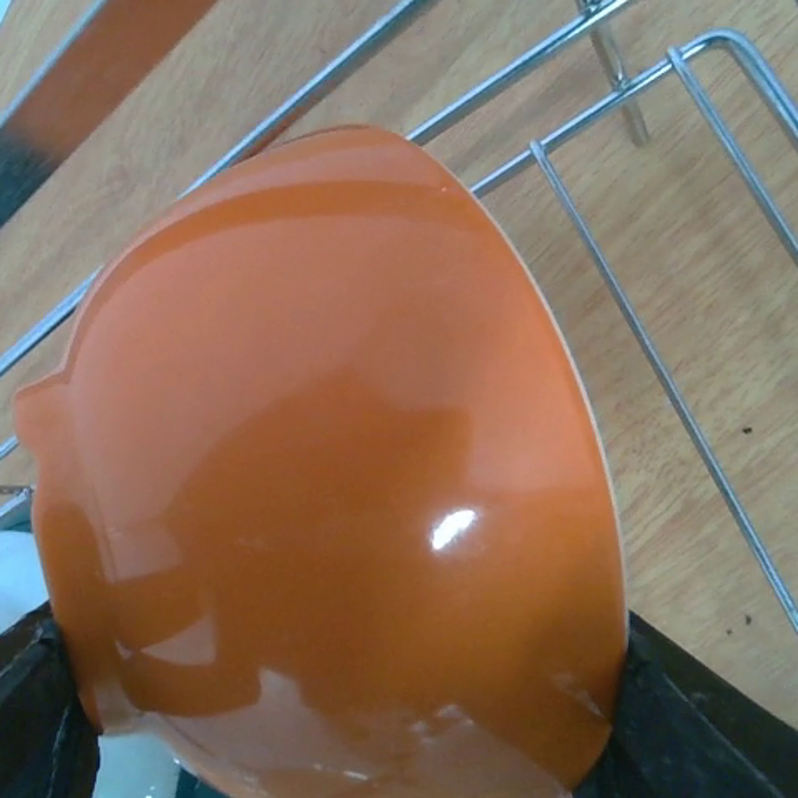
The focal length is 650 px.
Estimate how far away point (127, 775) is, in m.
0.131
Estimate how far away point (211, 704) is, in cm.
7.5
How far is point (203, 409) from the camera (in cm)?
7.5
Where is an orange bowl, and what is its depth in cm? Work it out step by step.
Pixel: (326, 519)
Opposite edges: (35, 533), (596, 436)
Size in pixels = √((596 − 35)² + (533 − 436)²) = 569 px
True size ≈ 6.6 cm
Depth = focal length × true size / size in pixels = 650 × 6.6 / 569 = 7.5 cm
